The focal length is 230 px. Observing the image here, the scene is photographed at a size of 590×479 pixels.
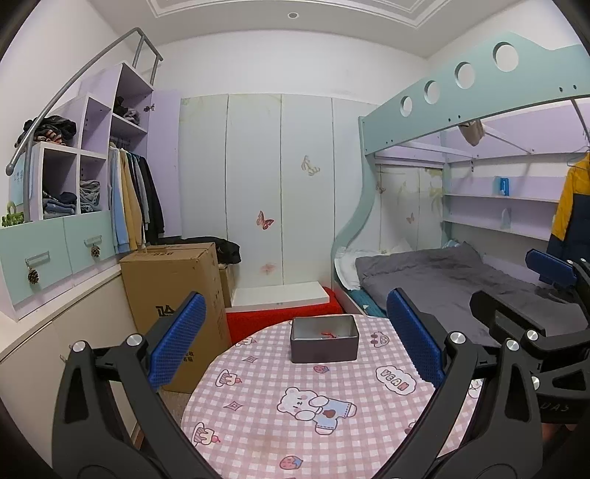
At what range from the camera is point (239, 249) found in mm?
1588

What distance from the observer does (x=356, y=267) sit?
59.68 inches

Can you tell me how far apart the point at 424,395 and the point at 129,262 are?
43.80 inches

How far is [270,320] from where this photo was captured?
1.307 meters

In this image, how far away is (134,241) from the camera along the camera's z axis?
0.986m

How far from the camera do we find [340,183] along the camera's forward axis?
5.382 feet

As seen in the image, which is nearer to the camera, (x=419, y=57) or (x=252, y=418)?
(x=252, y=418)

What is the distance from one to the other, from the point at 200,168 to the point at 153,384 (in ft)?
5.298

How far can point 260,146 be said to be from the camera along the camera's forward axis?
152.1 cm

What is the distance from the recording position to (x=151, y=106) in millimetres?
1245

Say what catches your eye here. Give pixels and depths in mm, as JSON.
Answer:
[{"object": "grey tin", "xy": [324, 342], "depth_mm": 411}, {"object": "round table", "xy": [257, 416], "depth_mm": 274}]

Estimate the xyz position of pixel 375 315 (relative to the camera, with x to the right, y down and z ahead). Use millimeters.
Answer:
(409, 460, 1069)

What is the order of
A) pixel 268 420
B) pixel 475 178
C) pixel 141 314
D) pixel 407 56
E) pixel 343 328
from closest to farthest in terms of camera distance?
pixel 268 420
pixel 343 328
pixel 141 314
pixel 475 178
pixel 407 56

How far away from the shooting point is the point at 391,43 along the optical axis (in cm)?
153.4

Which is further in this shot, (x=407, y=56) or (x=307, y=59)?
(x=407, y=56)

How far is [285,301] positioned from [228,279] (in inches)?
14.90

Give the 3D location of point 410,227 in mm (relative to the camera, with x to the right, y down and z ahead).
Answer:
(969, 4, 1766)

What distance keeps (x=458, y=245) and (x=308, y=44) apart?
212.5 centimetres
